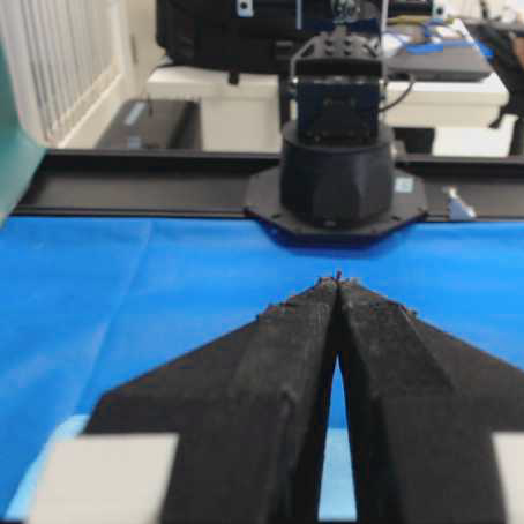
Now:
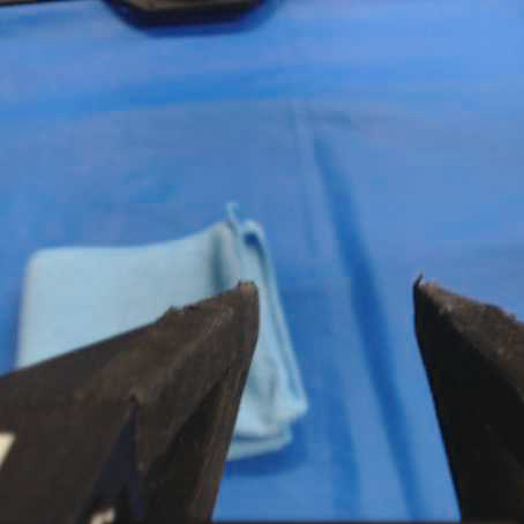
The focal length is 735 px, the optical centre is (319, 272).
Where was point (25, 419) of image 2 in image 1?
on the gripper
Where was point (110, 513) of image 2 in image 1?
on the gripper
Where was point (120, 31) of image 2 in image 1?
[268, 248]
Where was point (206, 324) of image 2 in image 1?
on the gripper
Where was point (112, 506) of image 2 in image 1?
on the gripper
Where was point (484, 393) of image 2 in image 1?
on the gripper
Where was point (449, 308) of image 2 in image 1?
on the gripper
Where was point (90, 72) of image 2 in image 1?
[241, 275]
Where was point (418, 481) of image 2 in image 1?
out of view
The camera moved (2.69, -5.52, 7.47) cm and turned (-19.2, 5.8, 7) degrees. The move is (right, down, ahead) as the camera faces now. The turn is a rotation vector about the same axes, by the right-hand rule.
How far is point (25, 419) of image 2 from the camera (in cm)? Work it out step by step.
Match in image 1: it moves with the camera, so can't triangulate
Depth by eye ≈ 9.0 cm
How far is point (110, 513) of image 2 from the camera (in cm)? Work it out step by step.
Match in image 1: it moves with the camera, so can't triangulate
Depth by eye ≈ 8.5 cm
